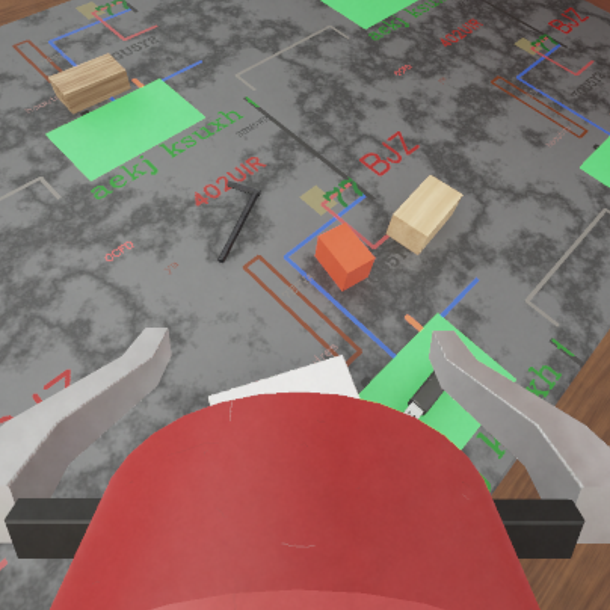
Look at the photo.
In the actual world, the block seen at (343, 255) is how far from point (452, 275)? 8.3 centimeters.
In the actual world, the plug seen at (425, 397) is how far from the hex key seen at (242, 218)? 17.0 centimeters.
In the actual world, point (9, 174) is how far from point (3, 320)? 11.9 centimeters.
